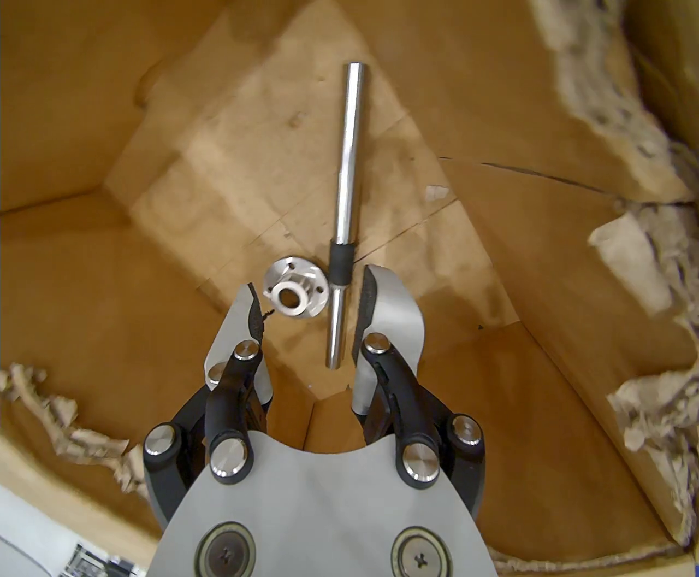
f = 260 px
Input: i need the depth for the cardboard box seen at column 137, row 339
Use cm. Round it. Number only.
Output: 18
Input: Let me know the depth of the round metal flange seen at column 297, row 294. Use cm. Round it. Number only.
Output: 21
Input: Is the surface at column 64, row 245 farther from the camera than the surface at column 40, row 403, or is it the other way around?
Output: surface at column 64, row 245
